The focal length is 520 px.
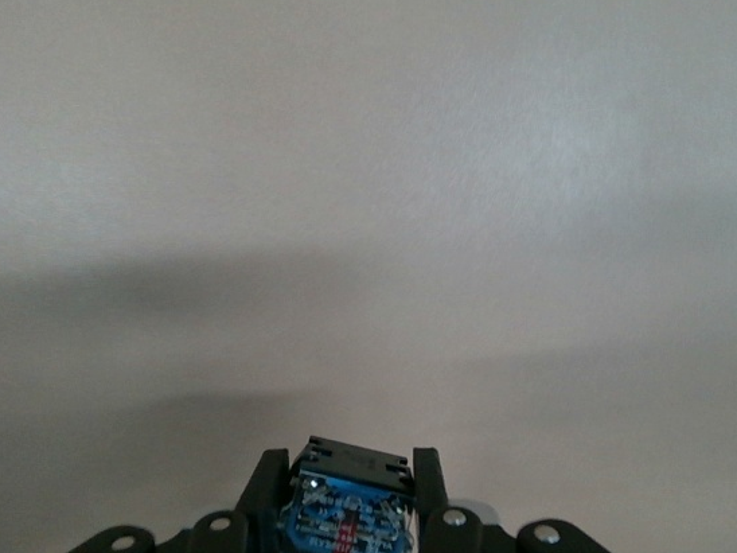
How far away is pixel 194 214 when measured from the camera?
25.7 cm

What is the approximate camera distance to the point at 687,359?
27.4 cm

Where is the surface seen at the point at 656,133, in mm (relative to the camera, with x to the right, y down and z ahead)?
(148, -73, 261)

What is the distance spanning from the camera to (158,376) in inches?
10.42

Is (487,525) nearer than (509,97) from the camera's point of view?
Yes

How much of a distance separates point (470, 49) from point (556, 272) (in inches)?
4.71

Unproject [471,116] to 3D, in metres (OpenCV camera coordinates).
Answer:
(0.051, -0.079, 0.258)

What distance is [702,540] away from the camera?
0.286 meters

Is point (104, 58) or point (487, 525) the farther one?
point (104, 58)

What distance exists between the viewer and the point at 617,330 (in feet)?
0.890

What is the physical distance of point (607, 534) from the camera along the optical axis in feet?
0.928

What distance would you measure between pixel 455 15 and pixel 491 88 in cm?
3.9

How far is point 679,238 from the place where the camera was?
0.877ft

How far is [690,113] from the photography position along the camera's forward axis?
26.1 cm

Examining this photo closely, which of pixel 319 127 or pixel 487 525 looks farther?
pixel 319 127

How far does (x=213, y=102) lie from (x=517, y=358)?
7.84 inches

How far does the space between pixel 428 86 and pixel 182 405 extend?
0.202 meters

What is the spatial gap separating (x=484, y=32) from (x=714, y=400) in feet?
0.757

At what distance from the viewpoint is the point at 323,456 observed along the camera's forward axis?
157mm

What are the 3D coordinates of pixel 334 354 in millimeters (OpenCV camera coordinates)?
(-17, 40, 267)

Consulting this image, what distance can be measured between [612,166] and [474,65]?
87 millimetres
